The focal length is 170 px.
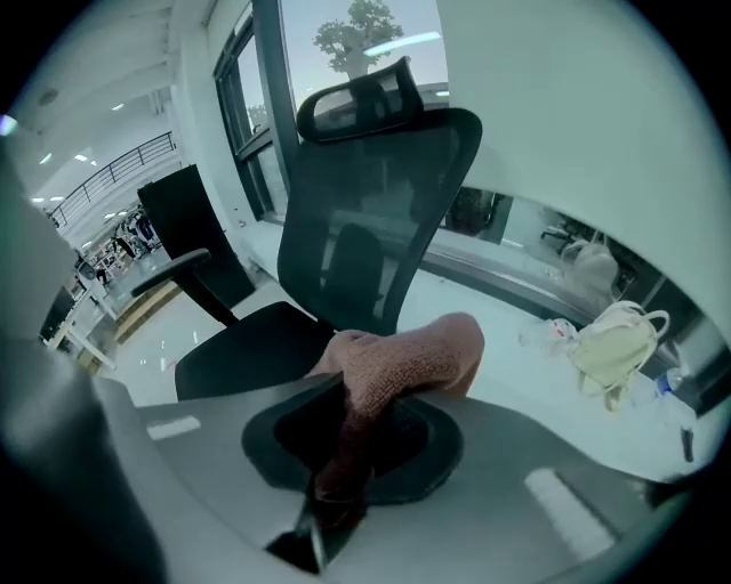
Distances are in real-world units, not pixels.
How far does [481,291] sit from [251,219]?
197.5cm

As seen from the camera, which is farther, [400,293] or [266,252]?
[266,252]

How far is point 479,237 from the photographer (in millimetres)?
654

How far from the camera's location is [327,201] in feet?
1.331

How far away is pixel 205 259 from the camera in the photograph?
37.5cm

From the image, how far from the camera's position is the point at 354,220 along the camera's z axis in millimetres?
363

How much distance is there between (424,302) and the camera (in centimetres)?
57.3

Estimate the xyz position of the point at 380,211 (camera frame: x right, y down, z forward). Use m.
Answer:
(0.037, -0.150, 0.323)

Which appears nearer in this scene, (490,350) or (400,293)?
(400,293)

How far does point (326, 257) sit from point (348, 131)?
311mm

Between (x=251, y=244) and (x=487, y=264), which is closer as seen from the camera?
(x=487, y=264)

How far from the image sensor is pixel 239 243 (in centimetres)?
150.8

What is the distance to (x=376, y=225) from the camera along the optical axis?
334mm

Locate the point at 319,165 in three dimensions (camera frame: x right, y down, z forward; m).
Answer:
(-0.117, -0.332, 0.407)

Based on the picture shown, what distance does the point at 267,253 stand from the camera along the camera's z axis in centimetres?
104.3

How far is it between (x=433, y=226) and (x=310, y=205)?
1.125 ft

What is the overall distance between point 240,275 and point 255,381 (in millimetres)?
1158
